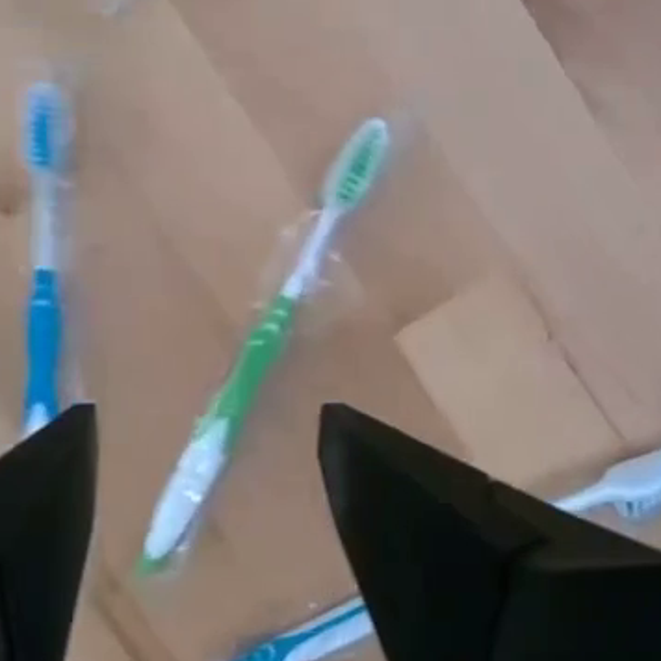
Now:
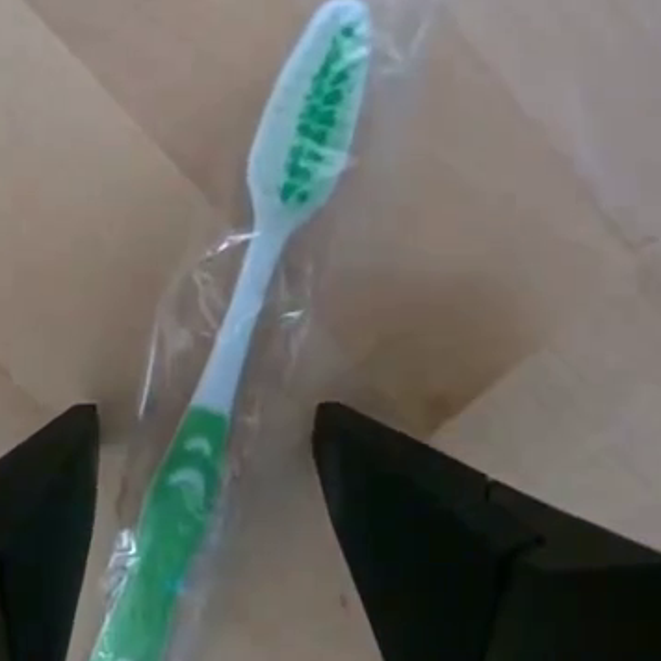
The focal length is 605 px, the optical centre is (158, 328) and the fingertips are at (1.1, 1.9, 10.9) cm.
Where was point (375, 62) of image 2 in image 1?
[388, 147]
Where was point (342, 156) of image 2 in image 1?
[367, 183]
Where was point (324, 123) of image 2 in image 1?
[360, 168]
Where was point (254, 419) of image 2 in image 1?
[309, 306]
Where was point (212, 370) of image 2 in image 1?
[292, 277]
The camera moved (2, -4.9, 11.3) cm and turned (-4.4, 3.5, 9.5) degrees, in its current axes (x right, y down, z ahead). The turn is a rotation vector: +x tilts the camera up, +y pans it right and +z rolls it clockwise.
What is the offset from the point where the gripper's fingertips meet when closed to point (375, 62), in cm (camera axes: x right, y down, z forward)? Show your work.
Match in image 1: (388, 147)
Lens distortion: small
Corrected for the turn = (388, 147) rotated by (4.4, -3.5, -9.5) degrees = (316, 66)
Disparity in x = 316 − 375 = -59 px
Pixels from centre = 316 − 158 = 158 px
Depth = (focal length × move right − pixels from centre × move ahead) / disparity = (605 × 2 − 158 × 11.3) / (-59) = (1210 − 1785.4) / (-59) = -575.4 / (-59) = 9.8 cm
Right of the camera = (x − centre x) × depth / focal length = (375 − 158) × 9.8 / 605 = 3.5 cm
Down from the camera = (y − centre y) × depth / focal length = (62 − 328) × 9.8 / 605 = -4.3 cm
From the fingertips = (right, down, depth) − fingertips = (3.5, -4.3, 9.8) − (1.1, 1.9, 10.9) = (2.4, -6.2, -1.1) cm
Between the fingers? no
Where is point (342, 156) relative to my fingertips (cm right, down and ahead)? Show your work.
Match in image 1: (367, 183)
Lens distortion: small
Corrected for the turn = (367, 183) rotated by (4.4, -3.5, -9.5) degrees = (300, 106)
Disparity in y = 106 − 156 = -50 px
Pixels from centre = 106 − 328 = -222 px
Depth = (focal length × move down − pixels from centre × move ahead) / disparity = (605 × (-4.9) − (-222) × 11.3) / (-50) = (-2964.5 − (-2508.6)) / (-50) = -455.9 / (-50) = 9.1 cm
Right of the camera = (x − centre x) × depth / focal length = (342 − 158) × 9.1 / 605 = 2.8 cm
Down from the camera = (y − centre y) × depth / focal length = (156 − 328) × 9.1 / 605 = -2.6 cm
From the fingertips = (right, down, depth) − fingertips = (2.8, -2.6, 9.1) − (1.1, 1.9, 10.9) = (1.7, -4.5, -1.8) cm
Between the fingers? no
